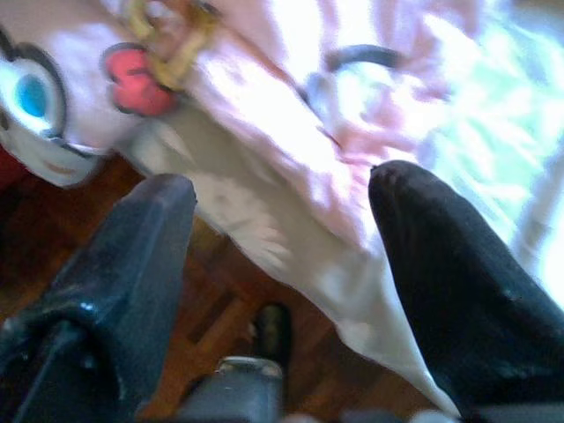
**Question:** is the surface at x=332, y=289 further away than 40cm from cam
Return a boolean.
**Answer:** false

